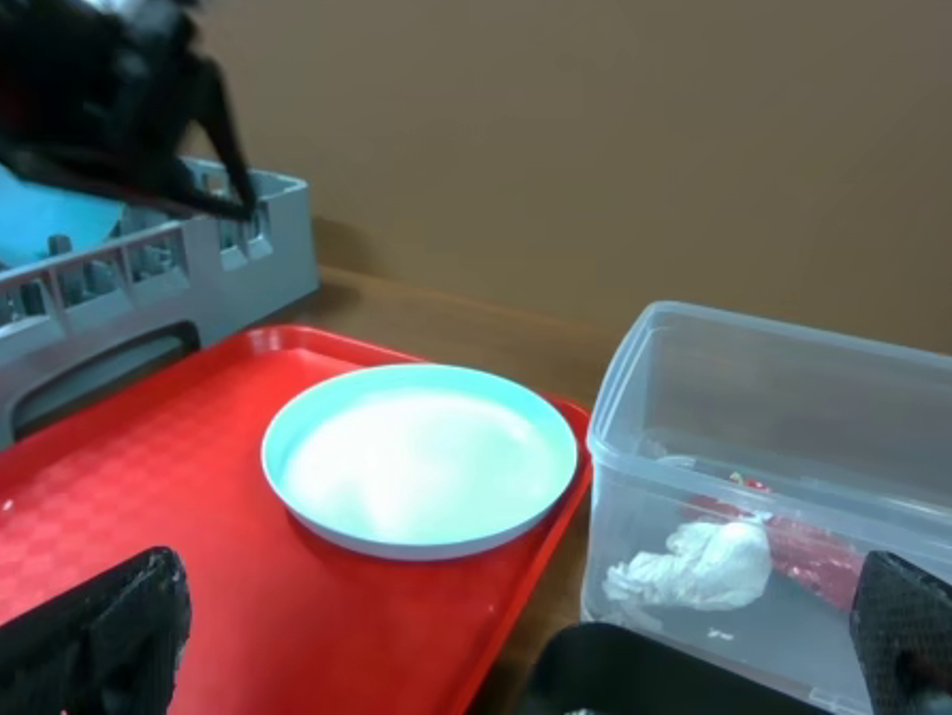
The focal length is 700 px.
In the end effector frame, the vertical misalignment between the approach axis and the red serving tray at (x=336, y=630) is 178 mm down.
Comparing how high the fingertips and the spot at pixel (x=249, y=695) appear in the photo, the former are higher.
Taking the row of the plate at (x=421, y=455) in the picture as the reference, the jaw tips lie below it.
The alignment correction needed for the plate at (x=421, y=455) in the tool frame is 63 mm left and 176 mm down.
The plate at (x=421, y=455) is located 338 mm from the end effector's fingertips.
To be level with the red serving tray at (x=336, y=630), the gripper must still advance 150 mm.
